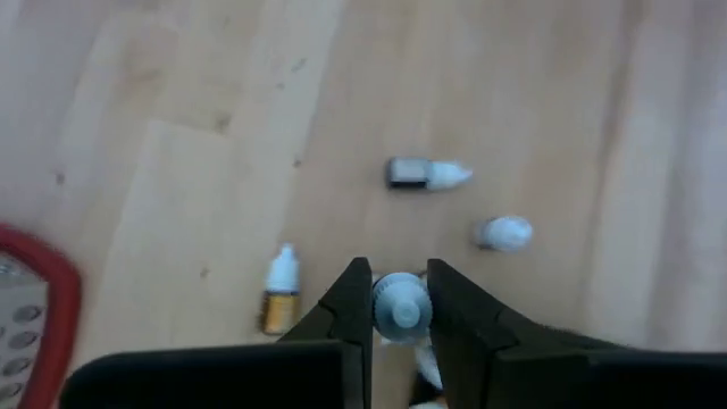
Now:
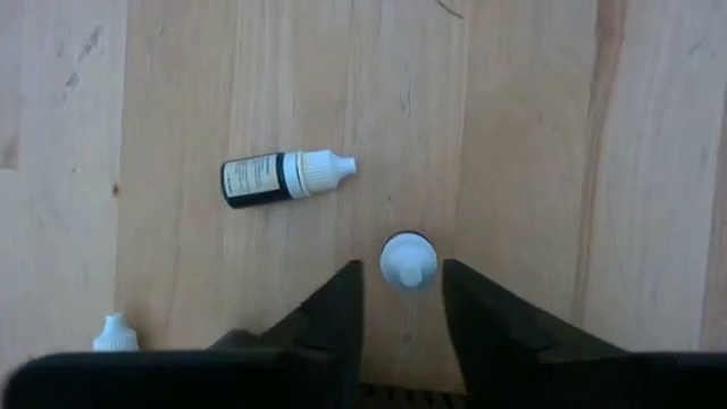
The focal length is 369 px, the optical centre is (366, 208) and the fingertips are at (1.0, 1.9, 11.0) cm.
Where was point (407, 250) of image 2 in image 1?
[513, 226]
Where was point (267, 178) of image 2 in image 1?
[418, 174]
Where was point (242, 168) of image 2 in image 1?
[405, 164]
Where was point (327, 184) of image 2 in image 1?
[451, 185]
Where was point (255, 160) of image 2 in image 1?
[413, 161]
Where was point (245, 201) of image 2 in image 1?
[400, 185]
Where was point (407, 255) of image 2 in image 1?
[513, 228]
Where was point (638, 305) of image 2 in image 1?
[613, 293]
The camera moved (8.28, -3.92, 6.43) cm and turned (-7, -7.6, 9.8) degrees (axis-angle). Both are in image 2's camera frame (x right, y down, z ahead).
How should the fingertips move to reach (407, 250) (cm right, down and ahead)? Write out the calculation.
Same point in image 1: (513, 226)
Lens distortion: small
Without the rotation = (513, 226) rotated by (7, 7.6, -9.8) degrees = (571, 149)
Disparity in x = 571 - 407 = 164 px
Pixels from centre = 571 - 366 = 205 px
Depth = (focal length * move right - pixels from centre * move ahead) / disparity = (369 * 8.28 - 205 * 6.43) / 164 = (3055.32 - 1318.15) / 164 = 1737.17 / 164 = 10.6 cm
Right of the camera = (x - centre x) * depth / focal length = (407 - 366) * 10.6 / 369 = 1.2 cm
Down from the camera = (y - centre y) * depth / focal length = (250 - 208) * 10.6 / 369 = 1.2 cm
From the fingertips = (right, down, depth) - fingertips = (1.2, 1.2, 10.6) - (1.0, 1.9, 11.0) = (0.2, -0.7, -0.4) cm
Between the fingers? yes
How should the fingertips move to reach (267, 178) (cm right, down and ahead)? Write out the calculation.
Same point in image 1: (418, 174)
Lens distortion: small
Without the rotation = (418, 174) rotated by (7, 7.6, -9.8) degrees = (460, 113)
Disparity in x = 460 - 267 = 193 px
Pixels from centre = 460 - 366 = 94 px
Depth = (focal length * move right - pixels from centre * move ahead) / disparity = (369 * 8.28 - 94 * 6.43) / 193 = (3055.32 - 604.42) / 193 = 2450.9 / 193 = 12.7 cm
Right of the camera = (x - centre x) * depth / focal length = (267 - 366) * 12.7 / 369 = -3.4 cm
Down from the camera = (y - centre y) * depth / focal length = (178 - 208) * 12.7 / 369 = -1.0 cm
From the fingertips = (right, down, depth) - fingertips = (-3.4, -1.0, 12.7) - (1.0, 1.9, 11.0) = (-4.4, -2.9, 1.7) cm
Between the fingers? no
